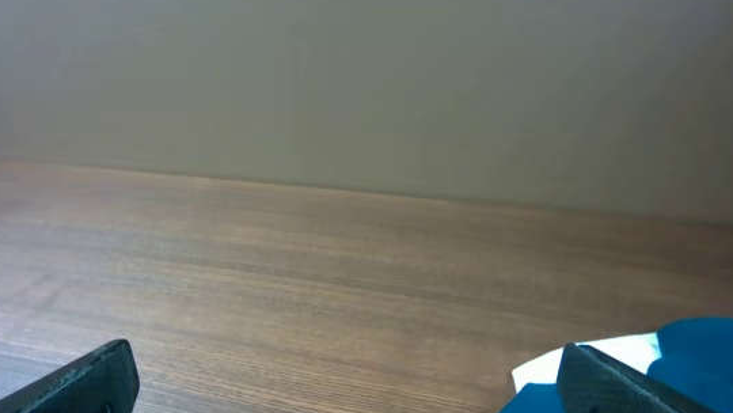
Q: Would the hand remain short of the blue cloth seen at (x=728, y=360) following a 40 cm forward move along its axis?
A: no
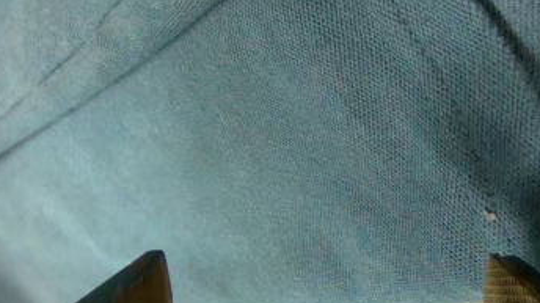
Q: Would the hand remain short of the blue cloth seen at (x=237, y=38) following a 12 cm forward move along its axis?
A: no
